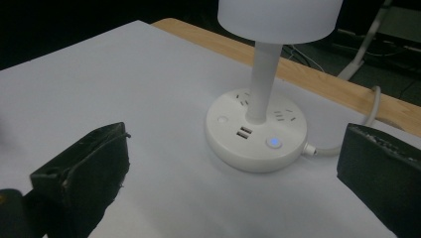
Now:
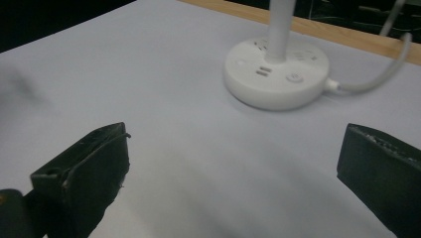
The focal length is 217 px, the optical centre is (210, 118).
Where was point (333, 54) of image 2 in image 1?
[311, 106]
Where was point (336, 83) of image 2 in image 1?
[312, 148]
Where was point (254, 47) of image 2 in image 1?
[236, 101]
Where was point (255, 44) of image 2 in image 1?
[237, 97]
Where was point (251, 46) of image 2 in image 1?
[233, 99]
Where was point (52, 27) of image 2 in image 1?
[29, 48]
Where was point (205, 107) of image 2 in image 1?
[185, 164]
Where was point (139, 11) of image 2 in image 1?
[123, 40]
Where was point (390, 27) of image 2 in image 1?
[364, 52]
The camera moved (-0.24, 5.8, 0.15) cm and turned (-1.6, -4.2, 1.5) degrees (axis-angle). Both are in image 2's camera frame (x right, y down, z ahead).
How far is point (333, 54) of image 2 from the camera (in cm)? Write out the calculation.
Same point in image 1: (311, 106)
Lens distortion: small
Corrected for the turn = (311, 106) rotated by (1.6, 4.2, -1.5) degrees = (331, 96)
Shift in y = 96 - 54 = 42 px
Pixels from centre = 96 - 118 = -22 px
Depth = (focal length · move down - pixels from centre · move ahead) / shift = (217 · 5.8 - (-22) · 0.15) / 42 = (1258.6 - (-3.3)) / 42 = 1261.9 / 42 = 30.0 cm
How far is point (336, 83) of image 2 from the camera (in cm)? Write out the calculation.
Same point in image 1: (312, 148)
Lens distortion: small
Corrected for the turn = (312, 148) rotated by (1.6, 4.2, -1.5) degrees = (332, 140)
Shift in y = 140 - 83 = 57 px
Pixels from centre = 140 - 118 = 22 px
Depth = (focal length · move down - pixels from centre · move ahead) / shift = (217 · 5.8 - 22 · 0.15) / 57 = (1258.6 - 3.3) / 57 = 1255.3 / 57 = 22.0 cm
